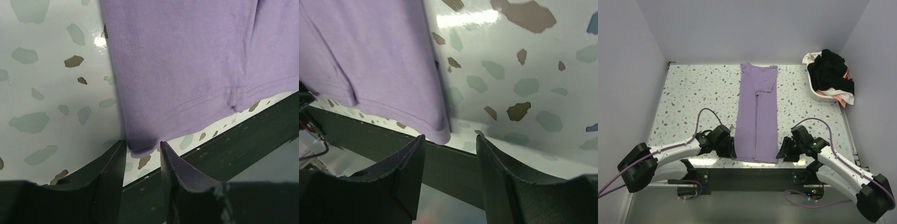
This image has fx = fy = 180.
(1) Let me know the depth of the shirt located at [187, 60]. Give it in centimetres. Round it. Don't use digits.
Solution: fourteen centimetres
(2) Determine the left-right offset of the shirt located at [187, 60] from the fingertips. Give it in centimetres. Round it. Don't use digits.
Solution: right by three centimetres
